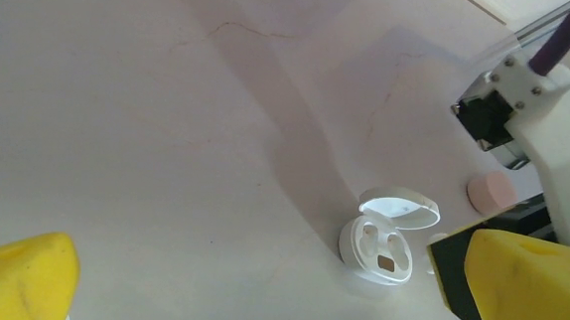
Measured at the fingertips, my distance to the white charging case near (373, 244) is 0.189 m.
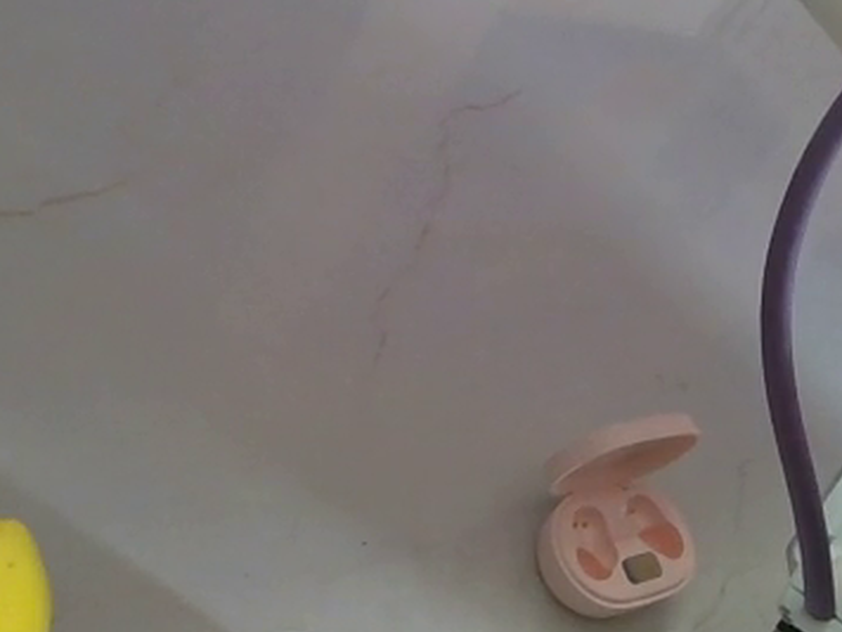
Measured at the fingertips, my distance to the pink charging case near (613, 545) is 0.228 m.
